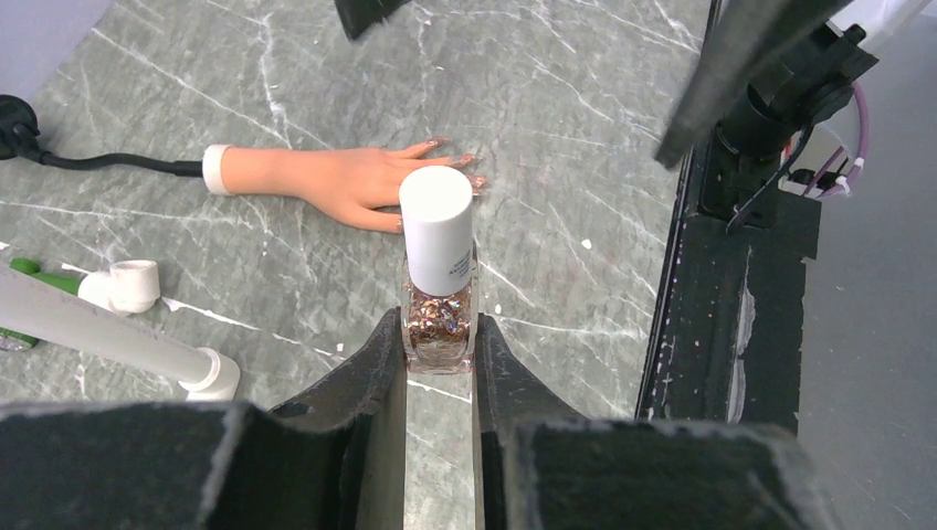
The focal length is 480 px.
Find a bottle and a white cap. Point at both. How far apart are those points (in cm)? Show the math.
Bottle: pixel (440, 260), depth ≈ 10.4 cm
White cap: pixel (438, 187), depth ≈ 9.9 cm
Offset in the image plane ≈ 1.5 cm
Depth offset = 10.4 − 9.9 = 0.5 cm
Distance = √(offset in the image plane² + depth offset²) = √(1.5² + 0.5²) = 1.6 cm
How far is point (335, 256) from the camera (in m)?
0.45
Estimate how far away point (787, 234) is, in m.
0.45
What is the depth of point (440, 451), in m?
0.03
